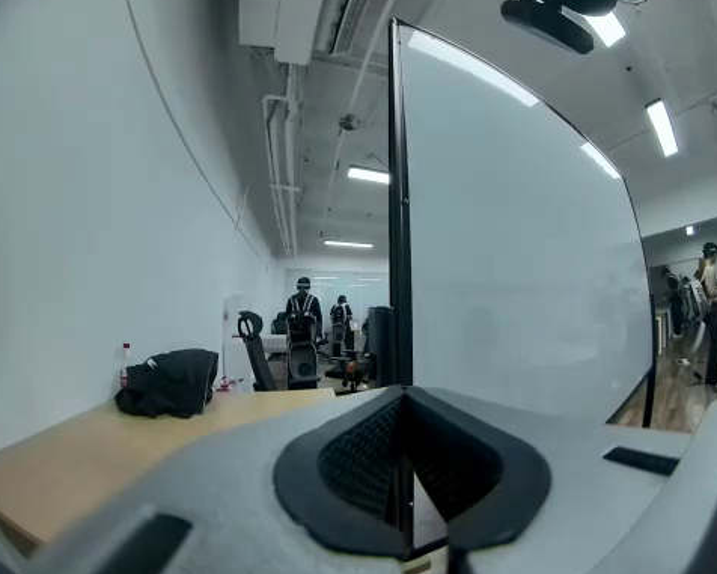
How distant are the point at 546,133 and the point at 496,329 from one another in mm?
502

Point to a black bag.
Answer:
(167,377)

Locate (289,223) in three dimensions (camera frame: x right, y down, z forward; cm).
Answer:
(-118.0, -105.8, 378.0)

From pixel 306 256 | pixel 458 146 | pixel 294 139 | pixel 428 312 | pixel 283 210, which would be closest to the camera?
pixel 428 312

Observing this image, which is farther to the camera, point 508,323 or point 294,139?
point 294,139

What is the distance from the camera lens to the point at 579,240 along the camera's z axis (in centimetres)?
32.3

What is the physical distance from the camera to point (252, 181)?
9.529 ft

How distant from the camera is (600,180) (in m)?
0.420

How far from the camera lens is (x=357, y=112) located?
7.644ft

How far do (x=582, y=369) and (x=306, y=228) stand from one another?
14.103ft

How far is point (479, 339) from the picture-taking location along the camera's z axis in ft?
0.764

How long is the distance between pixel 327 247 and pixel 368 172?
1764 millimetres

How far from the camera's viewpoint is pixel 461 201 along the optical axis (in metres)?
0.250

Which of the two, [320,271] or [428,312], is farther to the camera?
[320,271]

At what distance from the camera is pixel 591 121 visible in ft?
4.712

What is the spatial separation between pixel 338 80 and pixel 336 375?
10.719ft

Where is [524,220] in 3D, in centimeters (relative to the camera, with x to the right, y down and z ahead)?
(25.0, -10.1, 27.8)

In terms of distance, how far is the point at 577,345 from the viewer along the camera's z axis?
287mm
